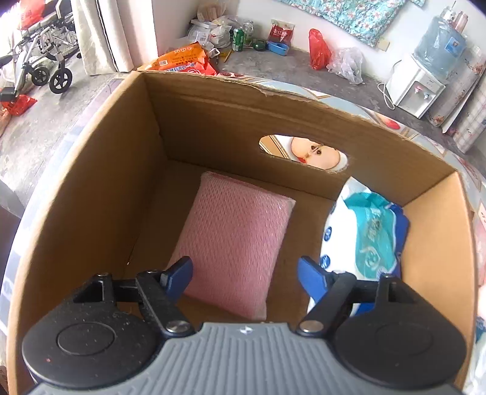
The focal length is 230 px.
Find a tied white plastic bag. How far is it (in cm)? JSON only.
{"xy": [346, 60], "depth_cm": 109.1}
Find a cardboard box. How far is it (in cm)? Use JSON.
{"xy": [115, 214], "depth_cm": 16.5}
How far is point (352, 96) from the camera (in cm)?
110.9
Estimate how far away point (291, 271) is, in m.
0.207
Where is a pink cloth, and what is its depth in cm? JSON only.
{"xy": [231, 236], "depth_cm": 20.1}
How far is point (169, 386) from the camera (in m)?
0.041
